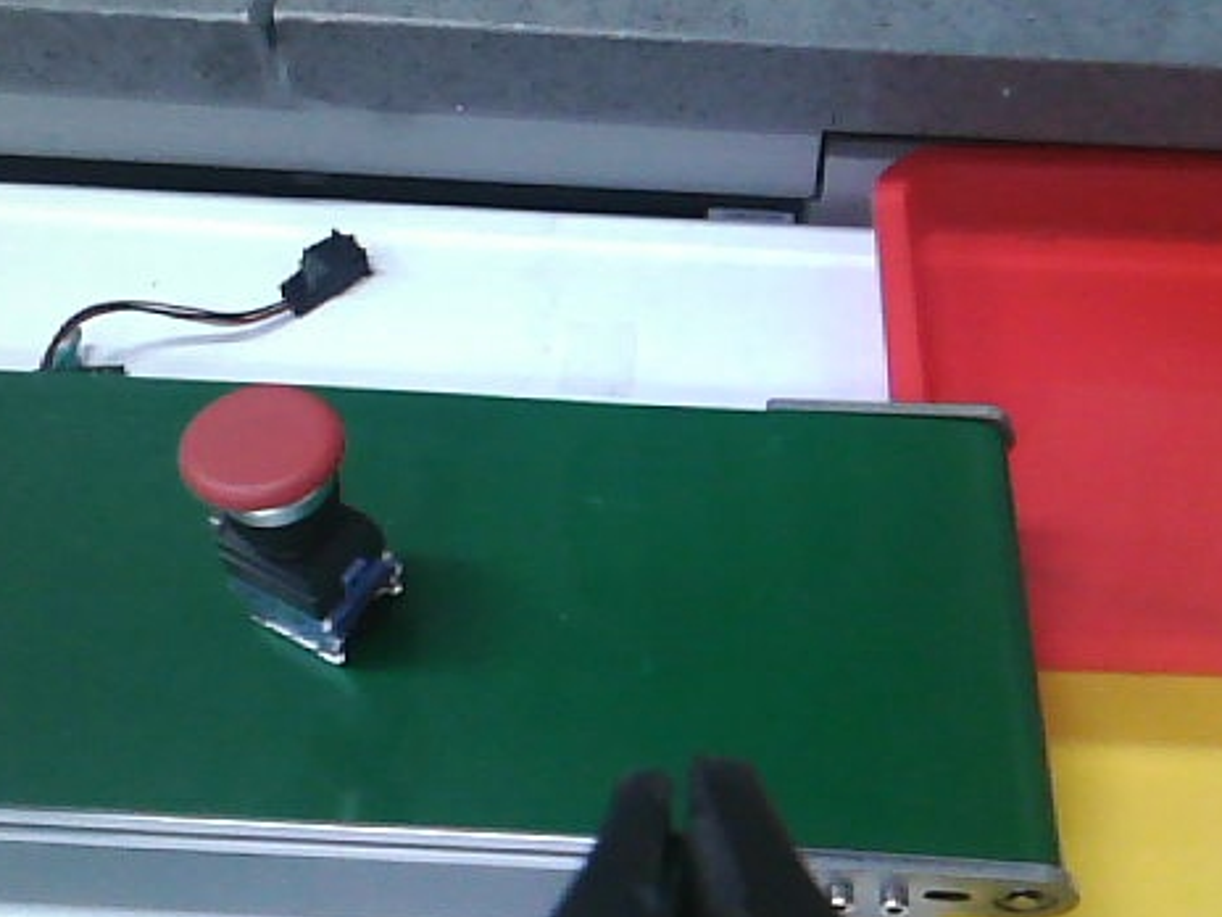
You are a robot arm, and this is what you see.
To pick up the round red domed button cap at column 264, row 446, how wide is it across, in inches?
1.5 inches or so.
